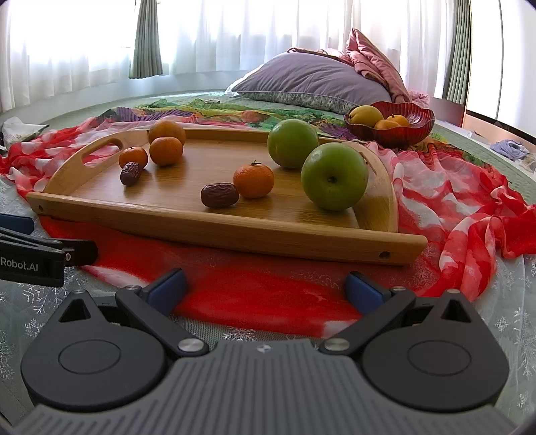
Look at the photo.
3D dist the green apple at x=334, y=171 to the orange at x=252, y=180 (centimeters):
6.8
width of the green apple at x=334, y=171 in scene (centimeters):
5.3
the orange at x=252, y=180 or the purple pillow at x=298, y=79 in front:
orange
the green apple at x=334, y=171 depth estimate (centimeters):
18.4
